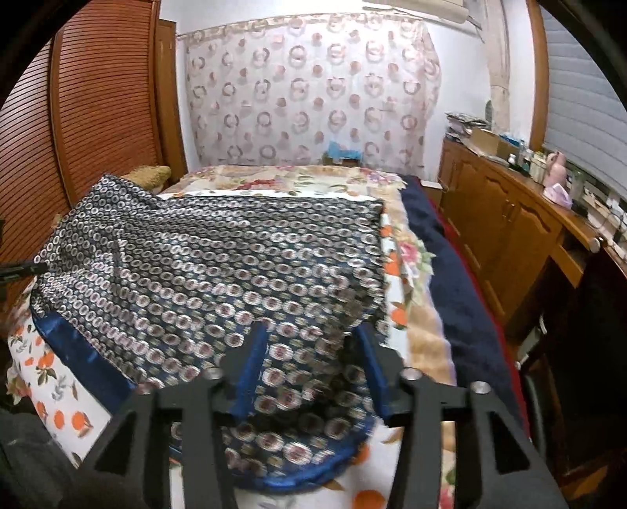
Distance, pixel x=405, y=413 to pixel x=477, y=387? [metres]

Around 0.029 m

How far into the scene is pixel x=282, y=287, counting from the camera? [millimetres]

Around 238 mm

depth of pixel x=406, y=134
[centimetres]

Around 166.2 cm

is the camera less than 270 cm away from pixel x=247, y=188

Yes

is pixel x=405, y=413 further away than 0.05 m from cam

Yes

